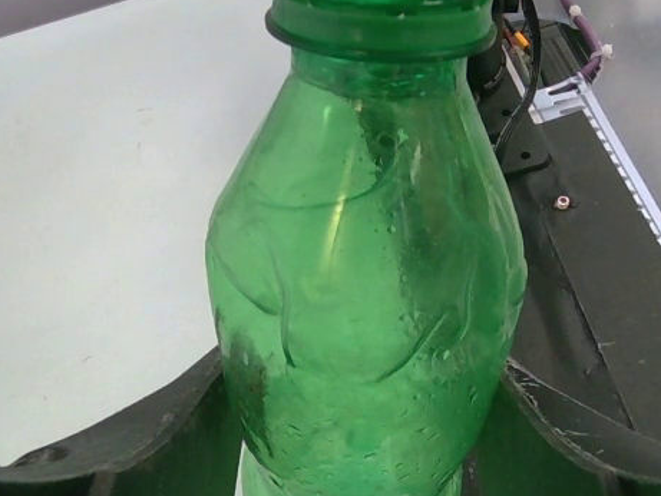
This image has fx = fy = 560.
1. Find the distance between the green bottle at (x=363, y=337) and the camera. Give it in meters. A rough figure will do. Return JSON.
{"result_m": 0.09}
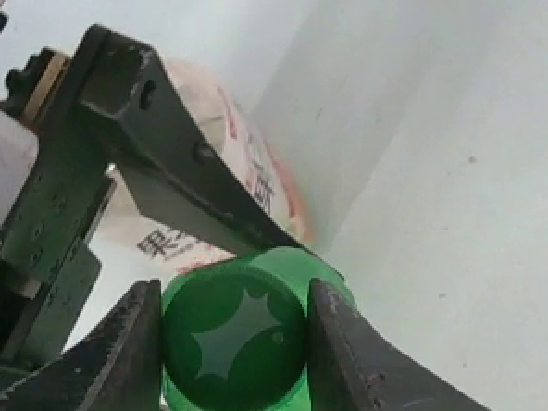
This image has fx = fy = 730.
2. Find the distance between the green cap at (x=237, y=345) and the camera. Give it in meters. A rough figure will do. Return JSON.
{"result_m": 0.14}
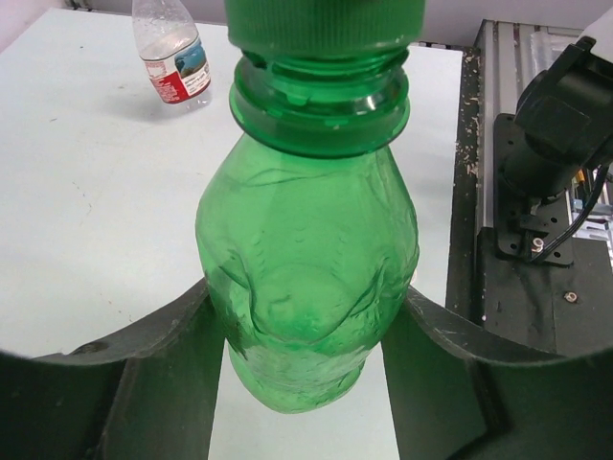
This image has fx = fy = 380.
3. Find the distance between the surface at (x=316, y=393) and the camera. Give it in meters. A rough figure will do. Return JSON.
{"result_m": 0.13}
